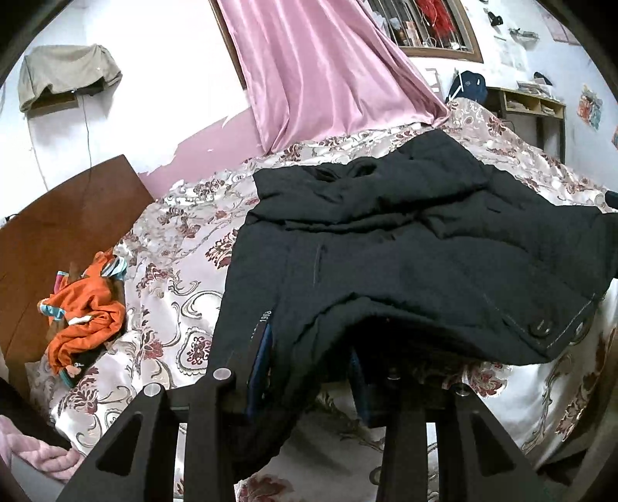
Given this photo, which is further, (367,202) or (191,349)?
(367,202)

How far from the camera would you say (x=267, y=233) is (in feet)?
1.083

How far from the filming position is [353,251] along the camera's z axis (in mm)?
273

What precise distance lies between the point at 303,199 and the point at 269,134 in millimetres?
980

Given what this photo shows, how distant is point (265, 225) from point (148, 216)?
3.427 ft

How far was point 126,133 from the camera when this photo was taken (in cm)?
102.0

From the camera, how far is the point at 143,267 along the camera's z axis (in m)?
0.613

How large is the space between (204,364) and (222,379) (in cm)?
16.9

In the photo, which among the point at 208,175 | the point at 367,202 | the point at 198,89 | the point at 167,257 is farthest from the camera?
the point at 208,175

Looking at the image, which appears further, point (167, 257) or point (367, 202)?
point (167, 257)

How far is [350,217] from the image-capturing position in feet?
1.120

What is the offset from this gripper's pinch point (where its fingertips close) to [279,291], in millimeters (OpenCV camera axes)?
(-25, -13, 111)

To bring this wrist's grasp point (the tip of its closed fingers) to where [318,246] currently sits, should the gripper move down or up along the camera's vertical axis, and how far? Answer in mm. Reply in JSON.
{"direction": "up", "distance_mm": 64}

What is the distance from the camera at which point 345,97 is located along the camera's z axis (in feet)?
3.481

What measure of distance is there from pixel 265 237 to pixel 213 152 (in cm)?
123.2

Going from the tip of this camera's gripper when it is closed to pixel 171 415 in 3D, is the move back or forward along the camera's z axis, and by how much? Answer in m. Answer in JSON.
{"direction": "back", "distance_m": 0.070}

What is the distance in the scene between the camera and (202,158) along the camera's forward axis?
1.252 meters

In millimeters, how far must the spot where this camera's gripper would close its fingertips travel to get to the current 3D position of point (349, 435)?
119

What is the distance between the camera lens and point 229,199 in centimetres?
62.9

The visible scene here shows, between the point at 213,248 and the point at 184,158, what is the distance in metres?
1.230

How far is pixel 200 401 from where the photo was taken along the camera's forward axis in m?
0.061

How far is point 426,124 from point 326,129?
22.54 inches

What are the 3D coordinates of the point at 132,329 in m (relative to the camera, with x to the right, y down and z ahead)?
(-0.394, 0.138, 0.430)

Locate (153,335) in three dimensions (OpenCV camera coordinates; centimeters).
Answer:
(-20.8, 9.1, 27.1)

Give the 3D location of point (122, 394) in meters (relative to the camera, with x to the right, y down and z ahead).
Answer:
(-0.304, 0.207, 0.269)

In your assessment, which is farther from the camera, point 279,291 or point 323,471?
point 279,291

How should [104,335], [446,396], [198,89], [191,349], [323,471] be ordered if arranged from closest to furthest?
[446,396], [323,471], [191,349], [104,335], [198,89]
